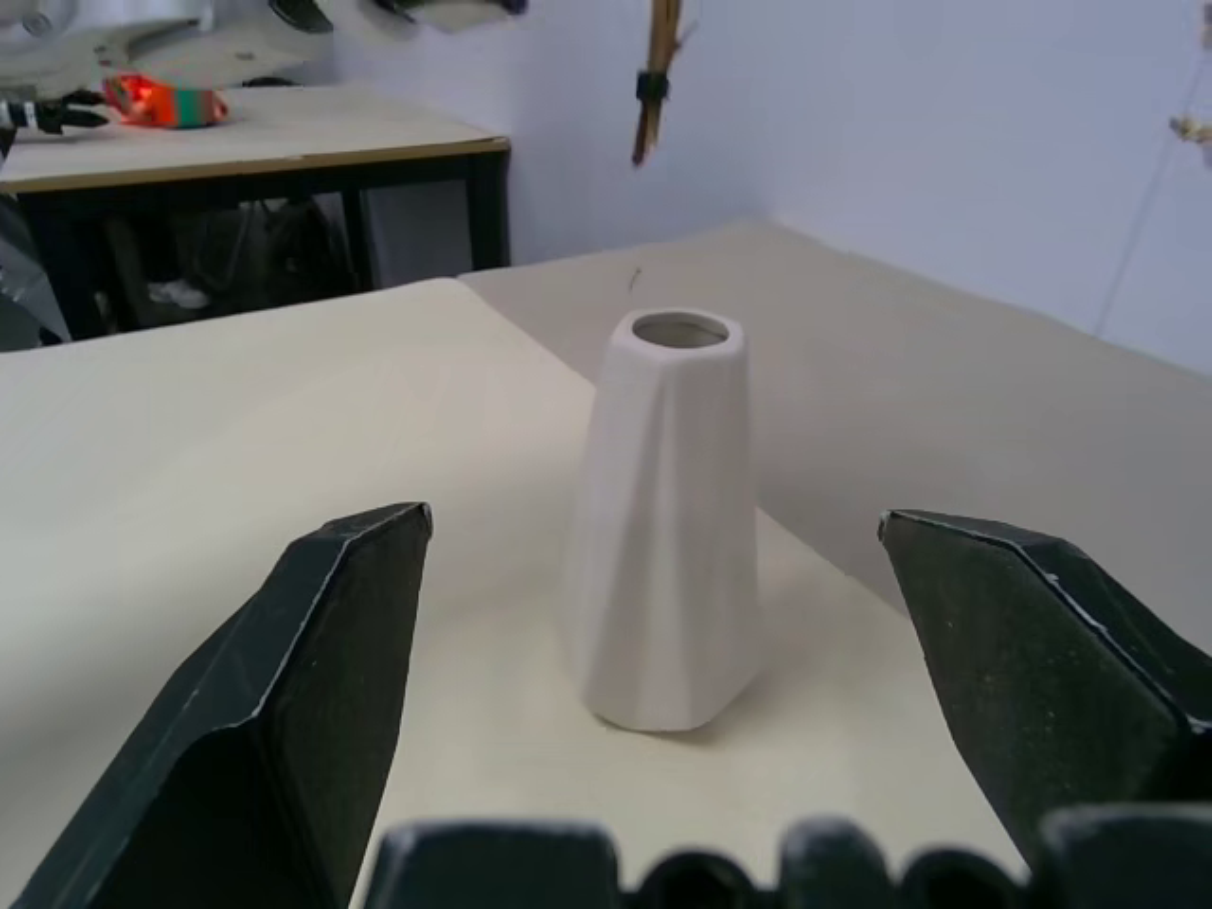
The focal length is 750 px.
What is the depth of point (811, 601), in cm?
35.1
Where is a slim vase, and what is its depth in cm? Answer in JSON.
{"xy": [663, 629], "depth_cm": 25.3}
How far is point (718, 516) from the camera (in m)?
0.24
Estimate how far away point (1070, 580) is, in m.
0.07
